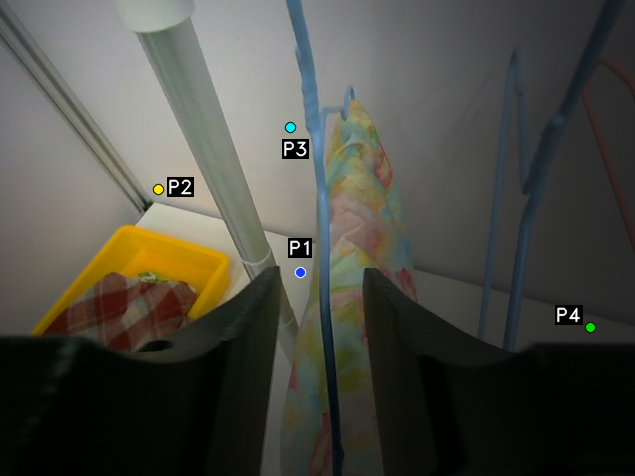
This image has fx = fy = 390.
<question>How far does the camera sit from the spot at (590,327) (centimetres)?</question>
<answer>about 53.7cm</answer>
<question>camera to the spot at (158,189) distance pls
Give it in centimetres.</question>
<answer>about 82.1cm</answer>
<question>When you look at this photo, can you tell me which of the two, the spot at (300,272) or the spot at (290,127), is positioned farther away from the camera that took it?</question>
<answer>the spot at (300,272)</answer>
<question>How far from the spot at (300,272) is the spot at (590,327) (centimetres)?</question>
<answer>about 44.1cm</answer>
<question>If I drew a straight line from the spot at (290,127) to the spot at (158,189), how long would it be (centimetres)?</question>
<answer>about 43.3cm</answer>
